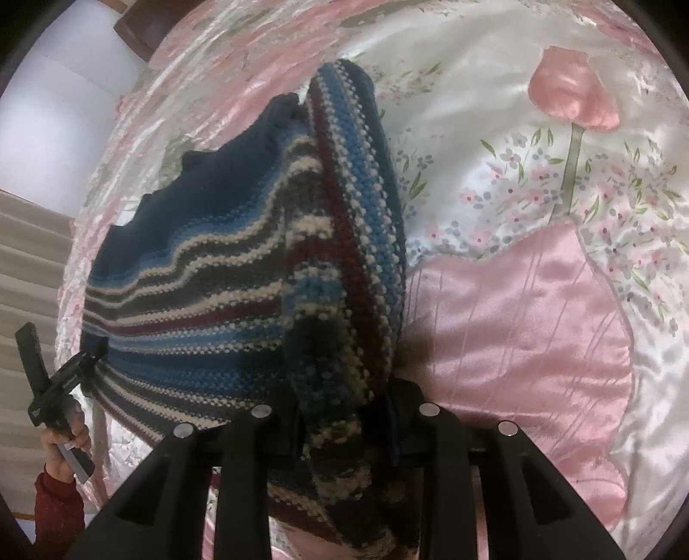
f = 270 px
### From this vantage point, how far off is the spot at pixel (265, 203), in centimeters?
around 14.4 cm

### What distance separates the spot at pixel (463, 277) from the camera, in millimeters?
around 93 mm

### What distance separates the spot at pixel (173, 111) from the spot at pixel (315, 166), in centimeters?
around 49.5 cm

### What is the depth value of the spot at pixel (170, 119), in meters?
around 0.331 m

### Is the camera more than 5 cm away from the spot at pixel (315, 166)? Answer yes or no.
yes

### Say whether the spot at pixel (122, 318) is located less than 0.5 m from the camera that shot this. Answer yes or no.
yes

